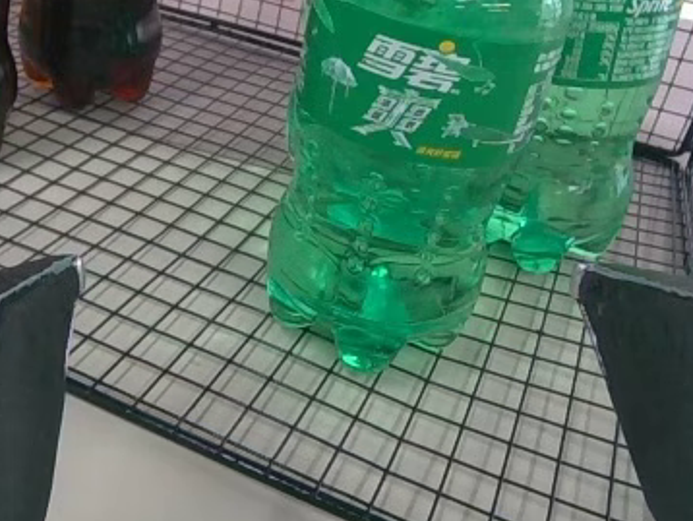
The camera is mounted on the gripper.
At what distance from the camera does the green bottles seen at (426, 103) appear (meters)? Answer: 0.181
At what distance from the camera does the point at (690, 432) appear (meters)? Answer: 0.084
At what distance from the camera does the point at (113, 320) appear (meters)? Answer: 0.233
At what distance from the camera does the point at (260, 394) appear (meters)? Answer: 0.220
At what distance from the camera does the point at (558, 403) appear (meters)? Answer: 0.243
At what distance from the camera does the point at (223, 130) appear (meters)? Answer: 0.357
